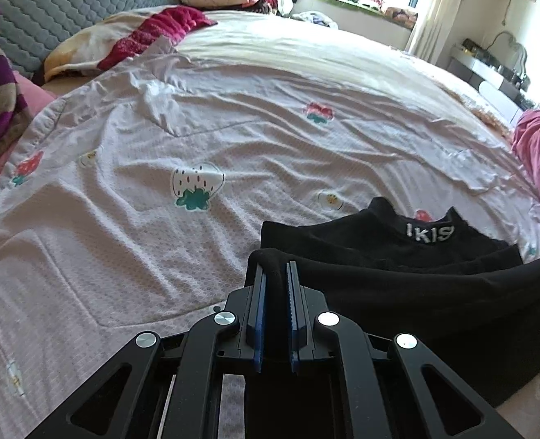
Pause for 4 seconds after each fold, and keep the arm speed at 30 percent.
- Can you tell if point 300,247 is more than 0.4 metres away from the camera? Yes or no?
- No
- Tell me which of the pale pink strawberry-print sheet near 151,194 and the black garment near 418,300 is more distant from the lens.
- The pale pink strawberry-print sheet
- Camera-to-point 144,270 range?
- 0.195 metres
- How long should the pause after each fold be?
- The pause after each fold should be 4 seconds.
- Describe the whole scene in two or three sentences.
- A piece of black clothing lies on a bed covered with a pale sheet that has small red and green prints. Black gripper fingers reach in from the bottom of the view and meet at the cloth. More fabric and bedding are at the far side and edges, with a bright area in the top right.
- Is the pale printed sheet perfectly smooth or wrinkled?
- Slightly wrinkled
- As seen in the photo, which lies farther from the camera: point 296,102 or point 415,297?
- Point 296,102
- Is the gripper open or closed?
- The gripper looks closed, with its finger tips together on the black cloth.
